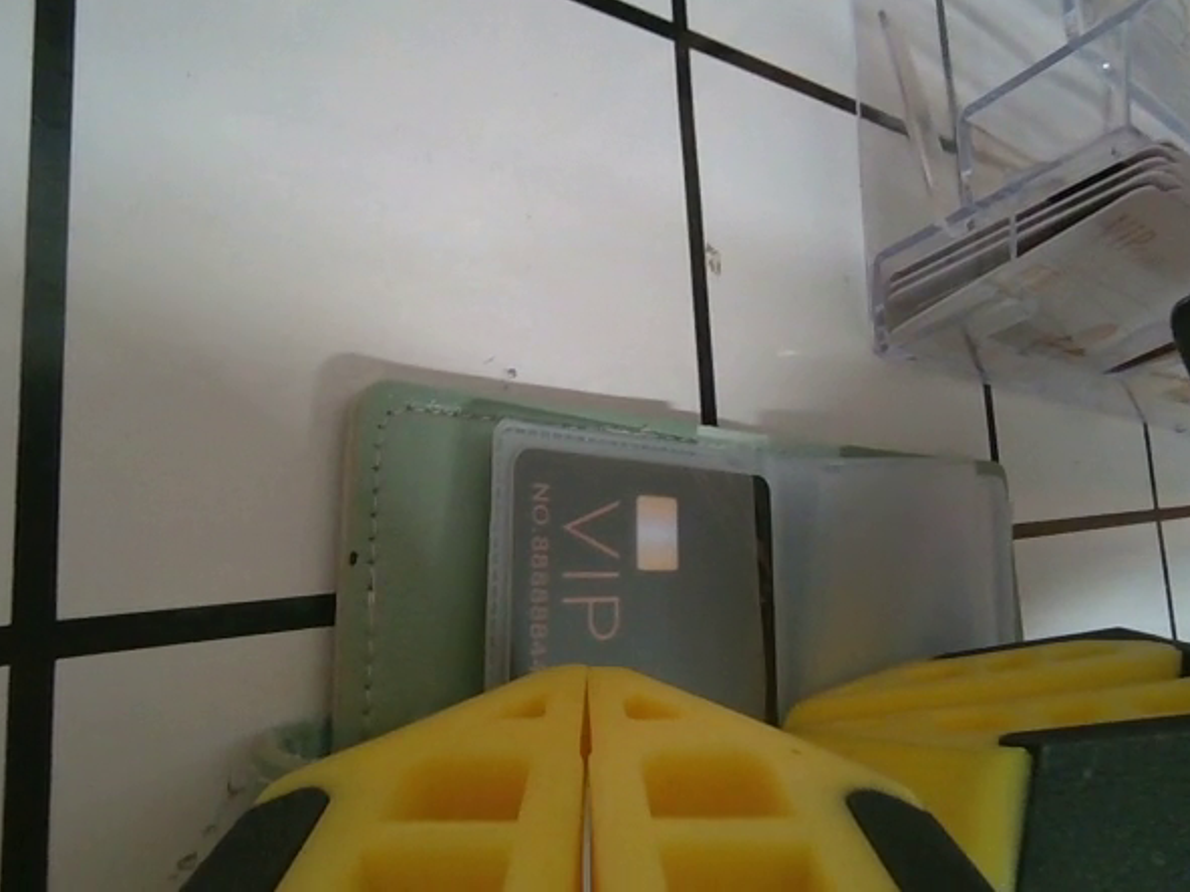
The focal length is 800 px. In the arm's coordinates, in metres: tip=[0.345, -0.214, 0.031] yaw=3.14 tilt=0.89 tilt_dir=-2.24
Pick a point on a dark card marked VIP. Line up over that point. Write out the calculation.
Dark card marked VIP: pixel (641, 568)
Spot straight below the gripper: (492, 682)
Offset right in the image ≈ 0.019 m
Offset up in the image ≈ 0.016 m
Image right, in the arm's axes = (cos(yaw), sin(yaw)) = (cos(3.14), sin(3.14)) = (-1.000, 0.002)
Image up, in the arm's axes = (-sin(yaw), cos(yaw)) = (-0.002, -1.000)
Move = offset right · image right + offset up · image up = 0.019 · (-1.000, 0.002) + 0.016 · (-0.002, -1.000) = (-0.019, -0.016) m
Target = tip + move = (0.345, -0.214) + (-0.019, -0.016) = (0.326, -0.230) m
Length of the move = √((-0.019)² + (-0.016)²) = 0.025 m
Lined up to begin with (within 0.02 m)? 0.025 ≥ 0.02, so no
